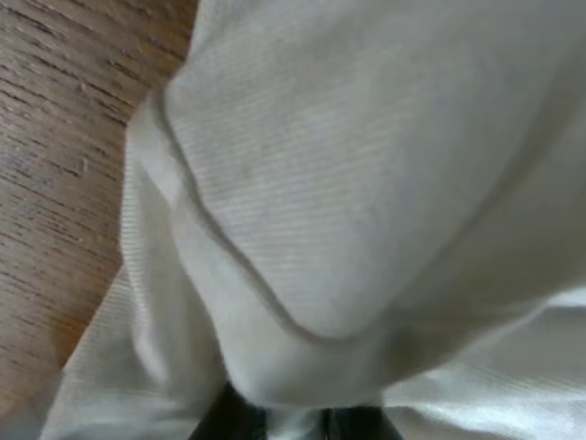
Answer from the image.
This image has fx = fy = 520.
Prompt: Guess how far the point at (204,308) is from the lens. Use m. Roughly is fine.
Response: 0.09 metres

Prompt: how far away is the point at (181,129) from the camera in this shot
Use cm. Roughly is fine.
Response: 7 centimetres

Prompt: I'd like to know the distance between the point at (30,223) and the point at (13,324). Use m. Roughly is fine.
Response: 0.03 metres

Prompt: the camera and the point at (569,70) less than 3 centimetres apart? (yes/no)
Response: no

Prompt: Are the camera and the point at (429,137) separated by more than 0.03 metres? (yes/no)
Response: yes

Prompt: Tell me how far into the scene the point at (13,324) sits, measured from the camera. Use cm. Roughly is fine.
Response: 10 centimetres

